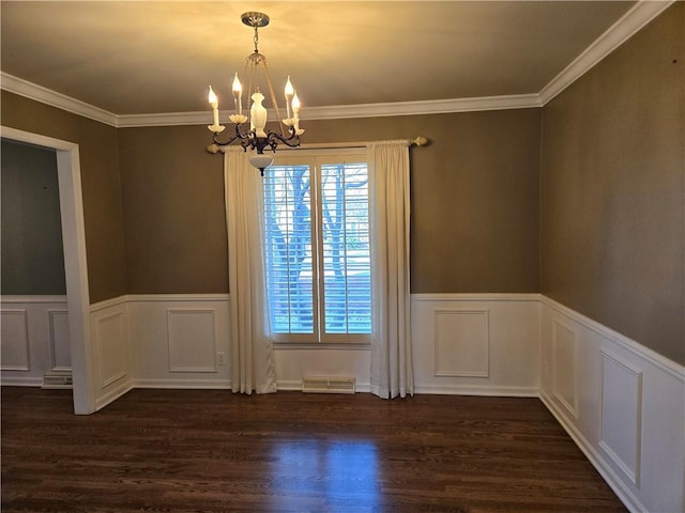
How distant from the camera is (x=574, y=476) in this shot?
2.45m

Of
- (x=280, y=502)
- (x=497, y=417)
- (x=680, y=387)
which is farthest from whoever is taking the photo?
(x=497, y=417)

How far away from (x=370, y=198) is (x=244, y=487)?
236cm

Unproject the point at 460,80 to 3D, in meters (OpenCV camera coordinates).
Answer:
(0.87, -1.29, 2.98)

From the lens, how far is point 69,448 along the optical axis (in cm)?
291

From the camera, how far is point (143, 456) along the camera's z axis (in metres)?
2.78

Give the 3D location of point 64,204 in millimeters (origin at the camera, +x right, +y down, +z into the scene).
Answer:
(-2258, -422, 3303)

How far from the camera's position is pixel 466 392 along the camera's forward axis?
3.67 m

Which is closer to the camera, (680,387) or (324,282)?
(680,387)

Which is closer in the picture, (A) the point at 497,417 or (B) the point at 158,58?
(B) the point at 158,58

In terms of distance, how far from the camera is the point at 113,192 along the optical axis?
3.79 m

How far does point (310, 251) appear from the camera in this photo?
371 centimetres

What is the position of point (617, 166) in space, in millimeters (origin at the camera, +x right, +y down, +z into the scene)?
(1511, -498, 2236)

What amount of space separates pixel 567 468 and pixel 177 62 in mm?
3523

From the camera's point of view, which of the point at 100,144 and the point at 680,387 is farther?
the point at 100,144

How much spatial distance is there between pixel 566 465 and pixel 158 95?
3.90 meters

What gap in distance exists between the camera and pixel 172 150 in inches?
150

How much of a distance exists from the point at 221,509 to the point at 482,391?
2.39 metres

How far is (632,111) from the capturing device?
82.2 inches

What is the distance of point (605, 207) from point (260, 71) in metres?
2.33

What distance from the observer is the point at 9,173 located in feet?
12.9

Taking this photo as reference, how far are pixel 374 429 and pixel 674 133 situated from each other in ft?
8.42

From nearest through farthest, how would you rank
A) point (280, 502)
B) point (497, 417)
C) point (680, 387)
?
1. point (680, 387)
2. point (280, 502)
3. point (497, 417)
